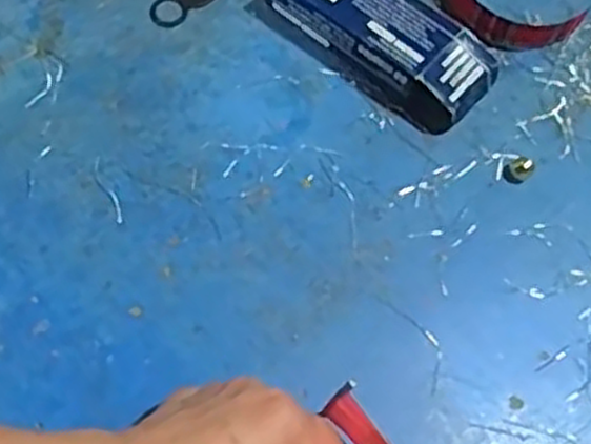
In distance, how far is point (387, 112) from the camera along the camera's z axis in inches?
19.59

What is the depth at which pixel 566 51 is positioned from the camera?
524 mm

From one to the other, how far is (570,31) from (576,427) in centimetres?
23.1

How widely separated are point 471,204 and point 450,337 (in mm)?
78

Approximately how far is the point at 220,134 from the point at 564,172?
0.200 m

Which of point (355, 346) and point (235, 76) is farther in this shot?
point (235, 76)

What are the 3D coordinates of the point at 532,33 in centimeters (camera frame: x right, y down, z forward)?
(14.2, -11.4, 50.7)

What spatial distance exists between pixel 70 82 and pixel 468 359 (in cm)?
27.8

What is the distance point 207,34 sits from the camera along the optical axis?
20.09 inches

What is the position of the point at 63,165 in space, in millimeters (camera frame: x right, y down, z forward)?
(-135, -33, 470)

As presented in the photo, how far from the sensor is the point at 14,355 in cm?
42.3

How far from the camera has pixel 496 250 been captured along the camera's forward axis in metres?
0.472

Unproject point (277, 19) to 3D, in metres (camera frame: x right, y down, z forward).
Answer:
(-0.012, -0.129, 0.520)

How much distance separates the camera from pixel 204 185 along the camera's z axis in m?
0.471

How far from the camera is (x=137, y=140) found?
18.85 inches

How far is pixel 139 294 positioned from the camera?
1.453 ft

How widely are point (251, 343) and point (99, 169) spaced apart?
0.134 m

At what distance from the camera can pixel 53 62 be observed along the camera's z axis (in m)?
0.494

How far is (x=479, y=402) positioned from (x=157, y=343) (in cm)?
16.9

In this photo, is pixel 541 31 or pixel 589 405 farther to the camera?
pixel 541 31
